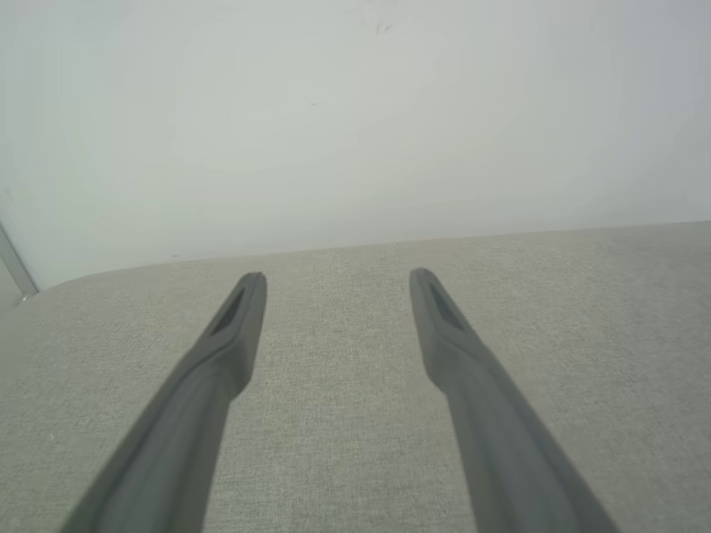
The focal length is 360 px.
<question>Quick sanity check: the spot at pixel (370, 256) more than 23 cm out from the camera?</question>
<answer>Yes</answer>
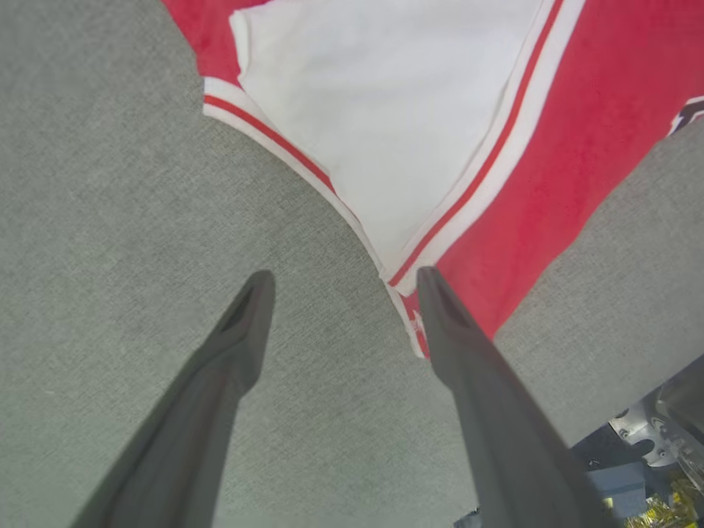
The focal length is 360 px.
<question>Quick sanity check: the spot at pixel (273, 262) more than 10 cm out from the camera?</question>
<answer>Yes</answer>
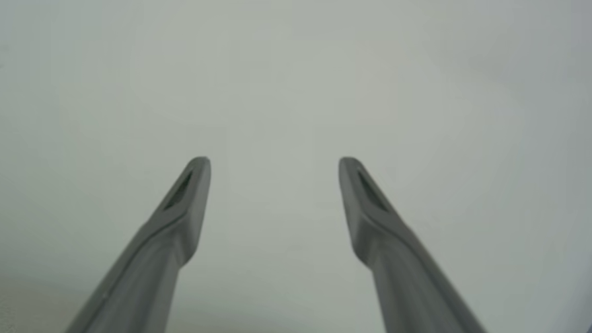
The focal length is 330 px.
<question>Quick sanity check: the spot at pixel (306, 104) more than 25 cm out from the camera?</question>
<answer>Yes</answer>
